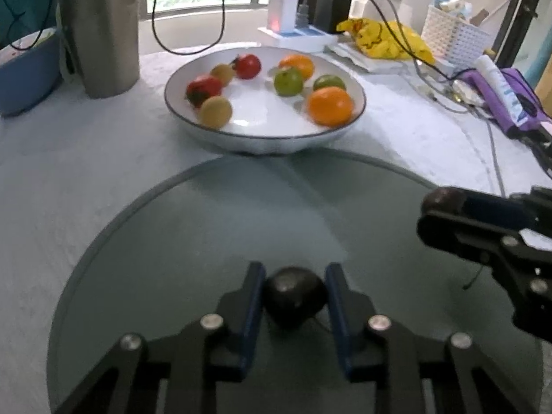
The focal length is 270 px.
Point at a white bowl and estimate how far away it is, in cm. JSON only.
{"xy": [269, 140], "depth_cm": 16.6}
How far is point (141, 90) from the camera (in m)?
0.245
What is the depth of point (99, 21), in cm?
16.5
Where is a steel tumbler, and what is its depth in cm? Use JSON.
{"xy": [101, 25], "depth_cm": 16.9}
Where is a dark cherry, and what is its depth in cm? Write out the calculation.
Position in the image: (294, 300)
Edge pixels: (267, 313), (319, 276)
Span in pixels = sqrt((319 - 267)^2 + (313 - 276)^2) = 64 px
True span ≈ 2.6 cm
Depth = focal length * true span / span in pixels = 270 * 2.6 / 64 = 11.0 cm
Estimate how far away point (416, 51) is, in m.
0.332
